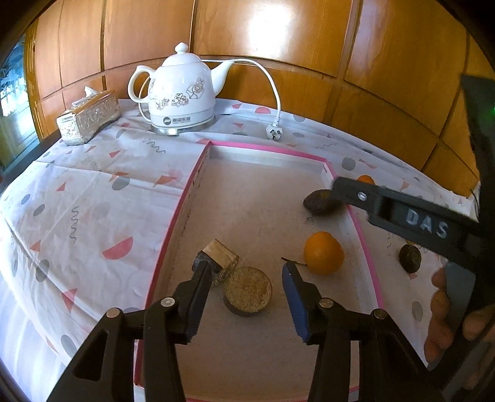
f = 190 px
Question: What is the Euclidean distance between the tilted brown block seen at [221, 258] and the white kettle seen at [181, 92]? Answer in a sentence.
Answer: distance from the tilted brown block seen at [221, 258] to the white kettle seen at [181, 92] is roughly 314 millimeters

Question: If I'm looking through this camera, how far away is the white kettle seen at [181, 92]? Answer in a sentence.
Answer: Seen from the camera, the white kettle seen at [181, 92] lies at a depth of 285 millimeters.

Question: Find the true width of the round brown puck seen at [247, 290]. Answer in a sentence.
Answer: The breadth of the round brown puck seen at [247, 290] is about 33 millimeters.

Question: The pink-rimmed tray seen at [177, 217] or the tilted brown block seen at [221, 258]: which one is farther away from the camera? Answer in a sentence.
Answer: As for the pink-rimmed tray seen at [177, 217] and the tilted brown block seen at [221, 258], the farther away is the pink-rimmed tray.

